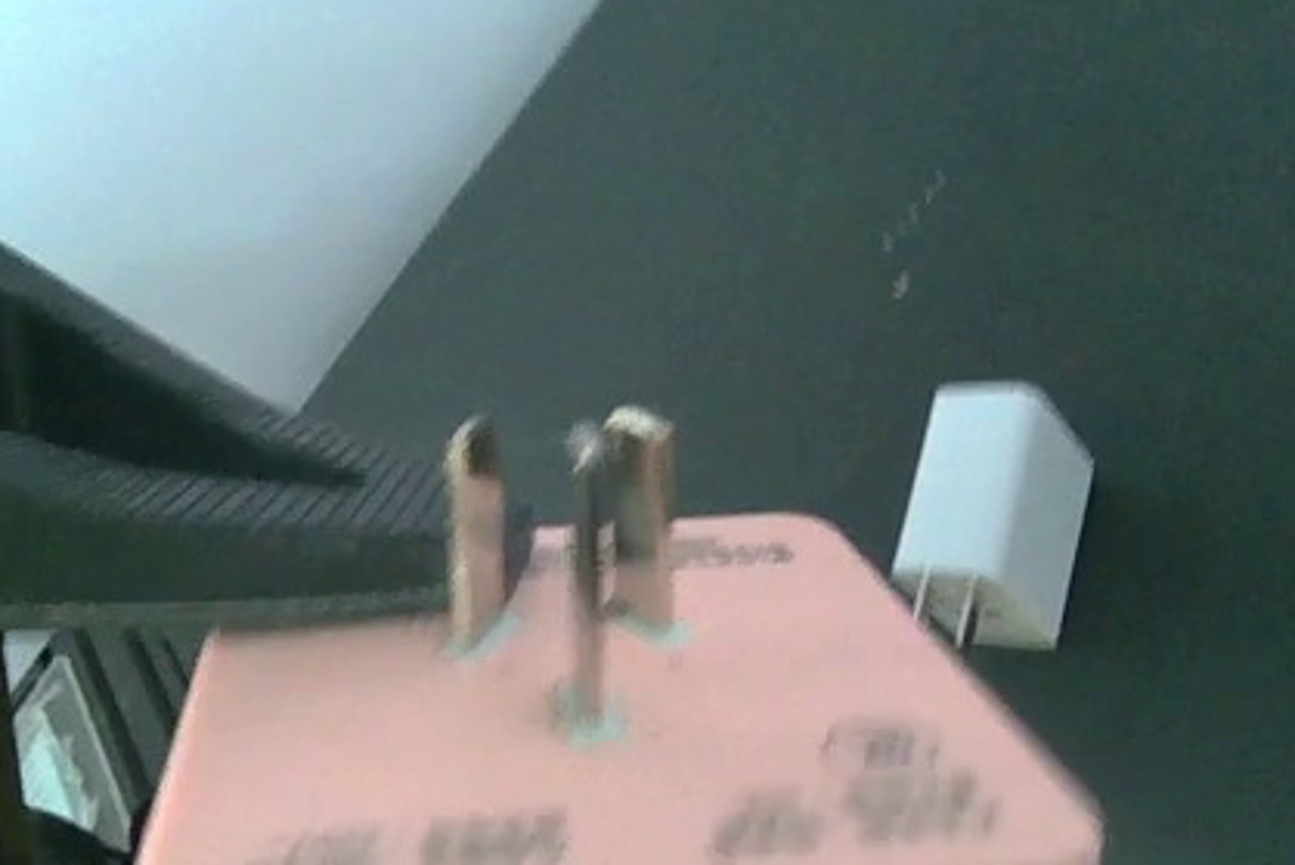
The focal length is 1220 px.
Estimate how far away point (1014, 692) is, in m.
0.319
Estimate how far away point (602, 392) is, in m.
0.476
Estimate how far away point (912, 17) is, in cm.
44.8
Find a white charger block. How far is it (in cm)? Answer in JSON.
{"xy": [989, 534], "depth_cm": 28.8}
